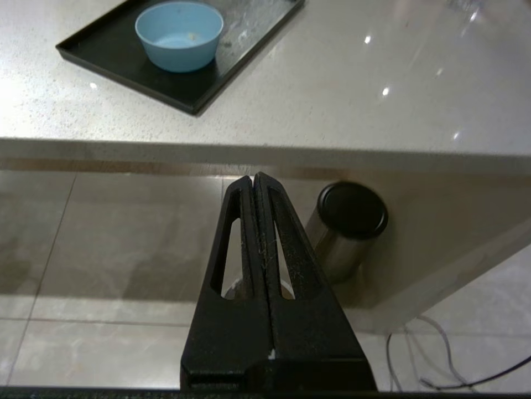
Prompt: Turning the image 90 degrees counterclockwise, in which half would the black lid land, top or bottom?
Response: top

Prompt: To hold on to the black lid for as long as possible while panning, which way should the camera go, left or right?
Response: right

